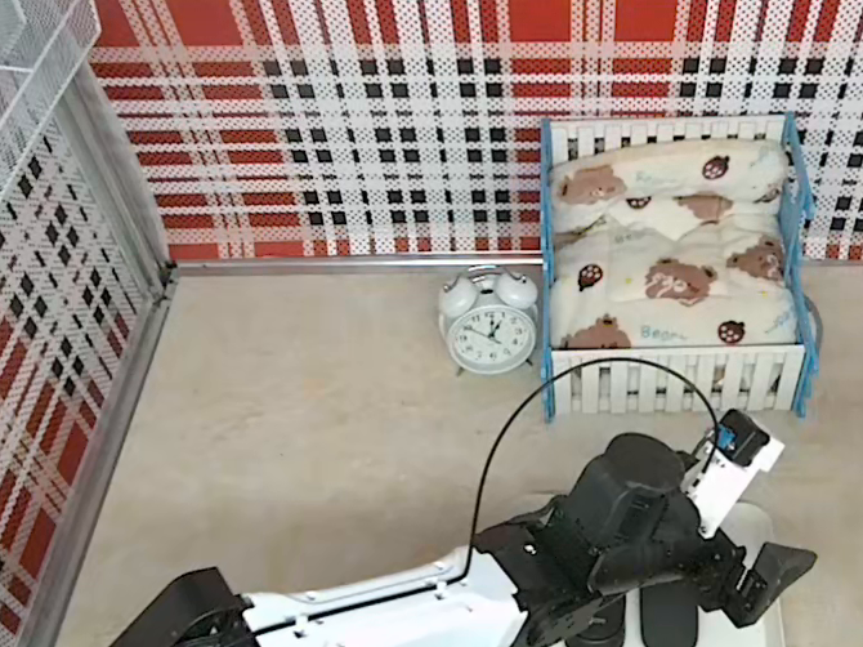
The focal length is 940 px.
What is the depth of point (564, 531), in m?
0.649
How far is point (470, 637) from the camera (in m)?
0.567
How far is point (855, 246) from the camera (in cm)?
127.1
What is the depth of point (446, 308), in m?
1.038
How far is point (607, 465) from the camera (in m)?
0.625
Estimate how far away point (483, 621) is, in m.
0.579
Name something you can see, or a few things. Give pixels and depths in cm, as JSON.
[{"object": "white alarm clock", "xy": [490, 326], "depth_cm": 106.9}]
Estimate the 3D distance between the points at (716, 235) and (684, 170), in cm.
9.8
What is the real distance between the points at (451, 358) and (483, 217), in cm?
26.5
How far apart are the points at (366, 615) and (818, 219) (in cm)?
91.4
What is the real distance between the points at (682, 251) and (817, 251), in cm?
24.8
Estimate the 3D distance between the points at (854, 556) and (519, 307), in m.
0.441
